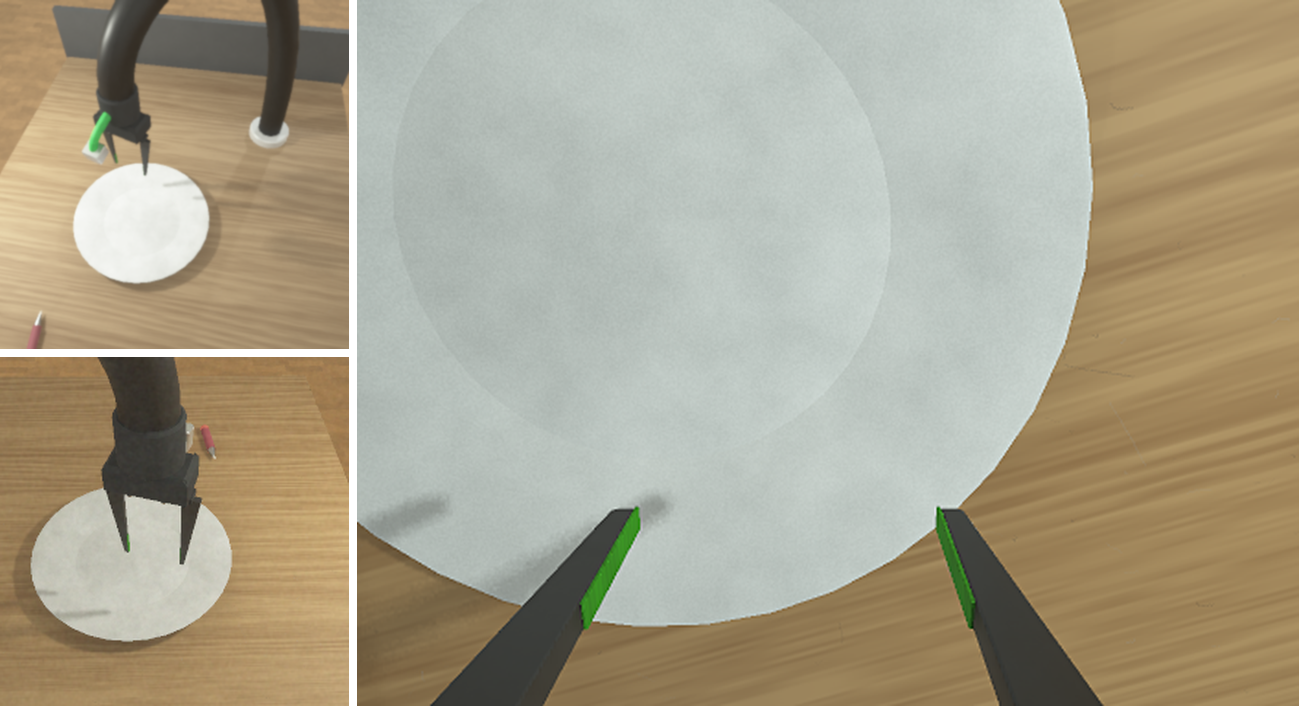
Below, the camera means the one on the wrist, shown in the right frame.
### Range to point <1042, 100>? Answer in cm. Round it.
Approximately 17 cm

### does the plate at <705, 282> exceed 10 cm in distance from the camera
Yes or no?
Yes

### How far does point <683, 599> sit from the plate at <705, 282>? Answer in cm. Round it.
Approximately 11 cm

### the depth at point <683, 599>? Answer in cm. Round it.
Approximately 21 cm

### Which is the far one, point <864, 294> or point <1043, 54>?
Point <864, 294>

### Quick one: depth of point <879, 0>? Answer in cm. Round it.
Approximately 16 cm

### Please estimate how far point <1042, 100> lies from point <1043, 54>. Answer in cm. Round it.
Approximately 1 cm

### Need depth of point <1172, 41> from the camera. Answer in cm. Round it.
Approximately 18 cm

